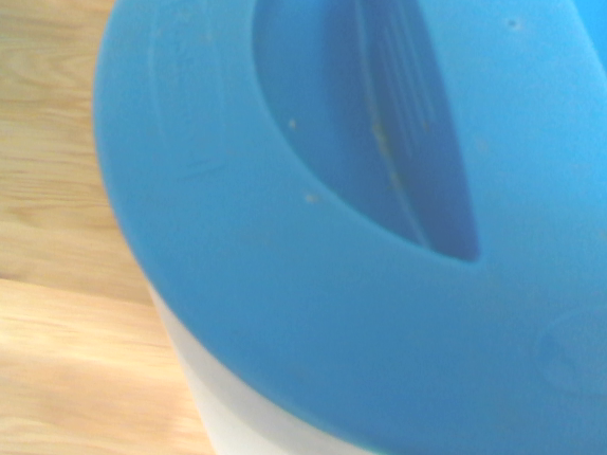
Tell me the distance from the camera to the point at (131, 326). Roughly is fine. Roughly 500mm from the viewpoint.
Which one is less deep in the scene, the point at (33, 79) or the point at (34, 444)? The closer one is the point at (34, 444).
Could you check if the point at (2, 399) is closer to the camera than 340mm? no
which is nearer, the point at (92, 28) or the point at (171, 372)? Should be the point at (171, 372).
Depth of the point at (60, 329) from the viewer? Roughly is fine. That's 499mm.
